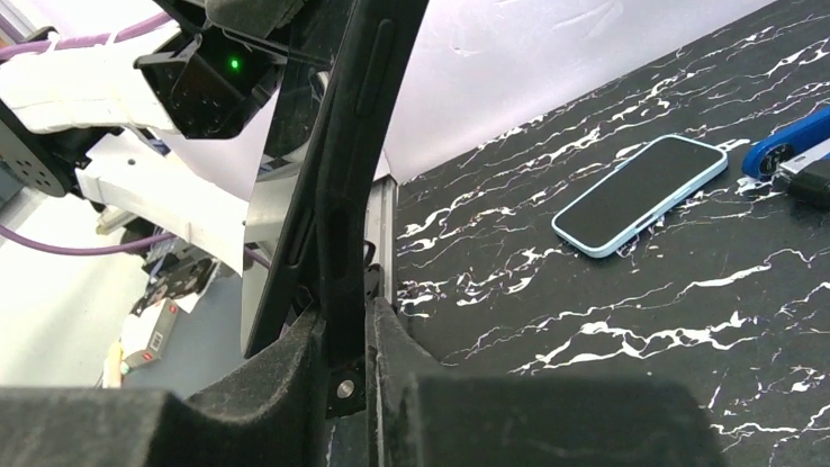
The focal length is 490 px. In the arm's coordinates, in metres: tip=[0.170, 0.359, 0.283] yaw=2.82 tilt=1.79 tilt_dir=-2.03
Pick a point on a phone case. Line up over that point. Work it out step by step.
Phone case: pixel (598, 252)
Going straight down, the gripper lands at: (347, 306)
Offset right in the picture: about 0.106 m
Offset up in the picture: about 0.237 m
Picture right, in the arm's axes = (cos(yaw), sin(yaw)) = (cos(2.82), sin(2.82)) = (-0.949, 0.316)
Picture up, in the arm's axes = (-sin(yaw), cos(yaw)) = (-0.316, -0.949)
Move = offset right * picture right + offset up * picture up = 0.106 * (-0.949, 0.316) + 0.237 * (-0.316, -0.949) = (-0.175, -0.191) m
New position = tip + move = (0.170, 0.359) + (-0.175, -0.191) = (-0.005, 0.168) m
Length of the move = sqrt((-0.175)^2 + (-0.191)^2) = 0.259 m
Lined up to begin with (within 0.02 m)? 0.259 >= 0.02, so no
